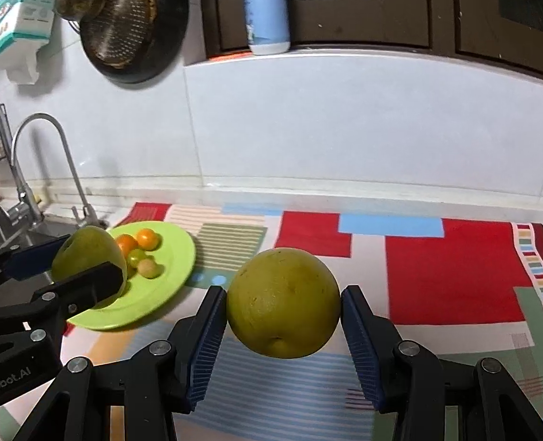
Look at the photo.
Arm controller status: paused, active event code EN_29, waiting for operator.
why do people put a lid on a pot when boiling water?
It traps heat so the water boils faster.
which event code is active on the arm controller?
The active event code is EN_29.
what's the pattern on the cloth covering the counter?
patchwork of coloured blocks and stripes
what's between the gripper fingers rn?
a round yellow-green fruit
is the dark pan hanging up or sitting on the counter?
hanging up
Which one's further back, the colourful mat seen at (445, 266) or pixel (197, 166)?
pixel (197, 166)
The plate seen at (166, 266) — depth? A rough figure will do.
375 mm
